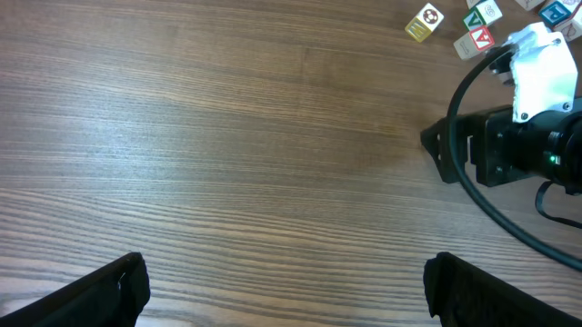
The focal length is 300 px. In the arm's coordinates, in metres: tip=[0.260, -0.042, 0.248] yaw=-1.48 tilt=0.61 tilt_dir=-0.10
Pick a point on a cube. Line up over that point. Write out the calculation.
Cube: pixel (476, 41)
Going straight down, the gripper lands at: (262, 223)
Gap right in the image ≈ 0.279 m
Gap up in the image ≈ 0.240 m
Image right, in the arm's axes = (cos(yaw), sin(yaw)) = (cos(-1.48), sin(-1.48)) = (0.091, -0.996)
Image up, in the arm's axes = (-sin(yaw), cos(yaw)) = (0.996, 0.091)
Move = gap right × image right + gap up × image up = 0.279 × (0.091, -0.996) + 0.240 × (0.996, 0.091) = (0.264, -0.256) m
Target = tip + move = (0.260, -0.042) + (0.264, -0.256) = (0.524, -0.298) m
Length of the move = √(0.264² + (-0.256)²) = 0.368 m
Lined up before the move (within 0.02 m)? 0.368 ≥ 0.02, so no
